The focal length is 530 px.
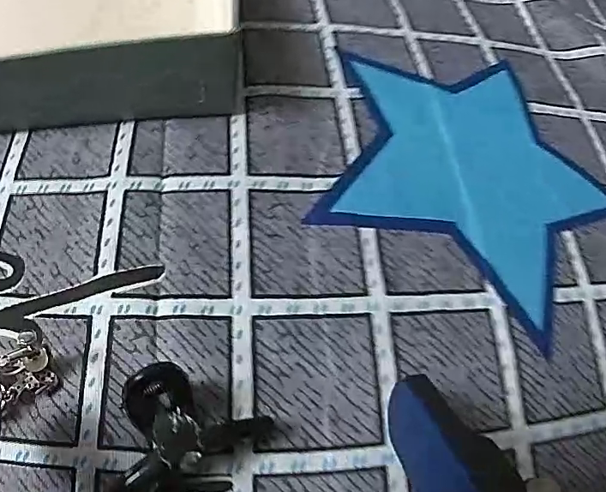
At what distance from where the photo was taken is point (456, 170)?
0.18m

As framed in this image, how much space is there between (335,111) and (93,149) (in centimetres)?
8.8

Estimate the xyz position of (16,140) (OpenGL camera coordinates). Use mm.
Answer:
(-101, 39, -166)

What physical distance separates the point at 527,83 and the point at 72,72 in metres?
0.19

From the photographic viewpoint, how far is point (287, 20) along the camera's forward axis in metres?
0.22

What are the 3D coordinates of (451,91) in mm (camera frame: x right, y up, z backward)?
(64, 63, -208)

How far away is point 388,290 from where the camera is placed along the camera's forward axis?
0.15m

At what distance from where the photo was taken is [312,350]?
0.465 ft

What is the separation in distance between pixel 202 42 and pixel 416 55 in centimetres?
10.5

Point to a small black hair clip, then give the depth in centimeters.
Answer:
(171, 443), 11.0 centimeters

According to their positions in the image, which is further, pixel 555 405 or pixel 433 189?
pixel 433 189

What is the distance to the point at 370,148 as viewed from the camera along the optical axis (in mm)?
184

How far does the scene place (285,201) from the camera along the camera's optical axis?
166 millimetres

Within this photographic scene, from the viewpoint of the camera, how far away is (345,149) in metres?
0.18

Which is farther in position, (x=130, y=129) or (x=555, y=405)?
(x=130, y=129)

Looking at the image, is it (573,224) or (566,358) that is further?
(573,224)

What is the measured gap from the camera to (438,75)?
212 millimetres

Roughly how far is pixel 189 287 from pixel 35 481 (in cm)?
6.8
